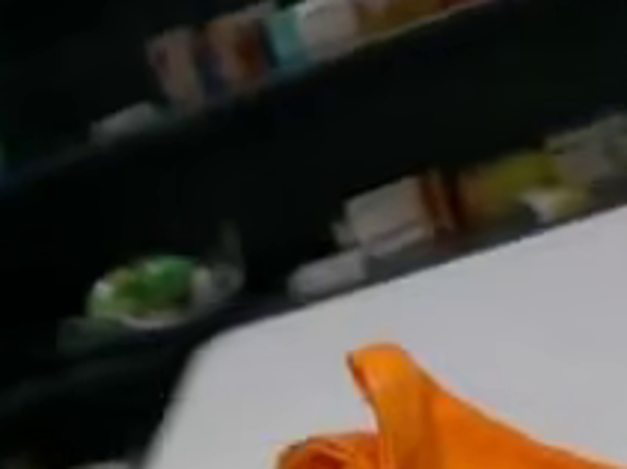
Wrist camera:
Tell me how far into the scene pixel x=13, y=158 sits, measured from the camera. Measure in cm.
194.1 centimeters
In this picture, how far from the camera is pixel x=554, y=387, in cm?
45.4 centimeters
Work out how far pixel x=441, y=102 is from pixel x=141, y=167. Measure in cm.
58.3 centimeters
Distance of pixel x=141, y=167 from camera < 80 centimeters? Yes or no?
no
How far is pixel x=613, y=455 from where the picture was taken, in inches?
15.2 inches
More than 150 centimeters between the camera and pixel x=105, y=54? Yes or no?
yes
